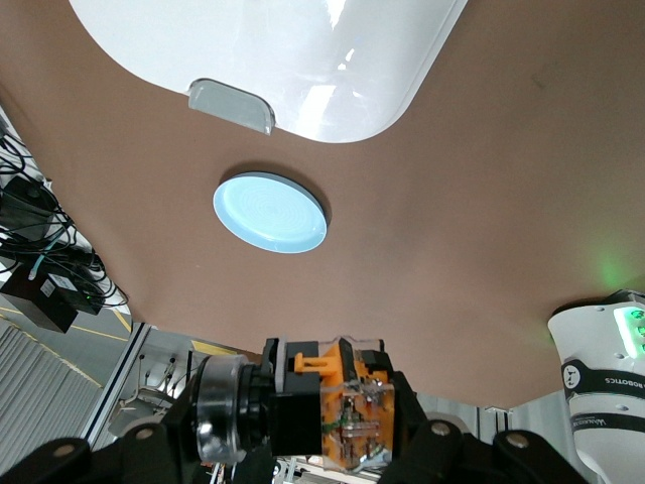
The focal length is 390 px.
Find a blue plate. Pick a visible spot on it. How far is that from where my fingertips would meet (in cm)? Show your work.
Where the fingertips would meet: pixel (299, 385), depth ~ 16.4 cm
Blue plate: pixel (271, 212), depth ~ 63.3 cm
Ahead = object depth - fingertip depth = 63.3 - 16.4 = 46.9 cm
Right of the fingertips ~ -7.5 cm
Down from the fingertips ~ -11.0 cm
Straight-line distance = sqrt(ahead**2 + right**2 + down**2) = sqrt(46.9**2 + (-7.5)**2 + (-11.0)**2) = 48.8 cm
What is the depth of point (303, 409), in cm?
12.0
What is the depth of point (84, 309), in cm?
115.6
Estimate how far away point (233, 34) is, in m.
0.249
